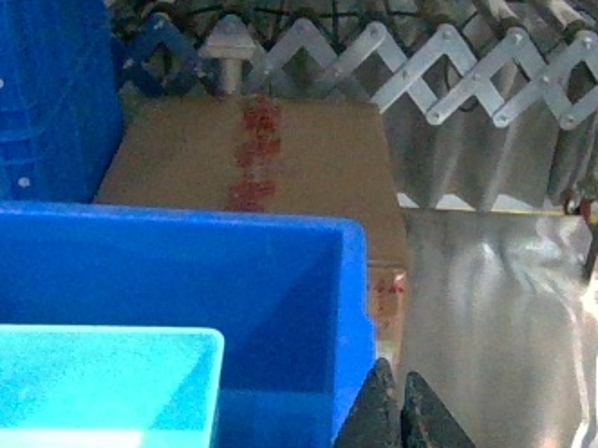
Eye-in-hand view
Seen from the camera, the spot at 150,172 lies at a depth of 945 millimetres.
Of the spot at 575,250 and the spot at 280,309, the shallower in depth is the spot at 280,309.
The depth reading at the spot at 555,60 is 1113 millimetres.
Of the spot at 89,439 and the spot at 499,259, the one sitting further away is the spot at 499,259.
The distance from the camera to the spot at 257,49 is 1129 millimetres.
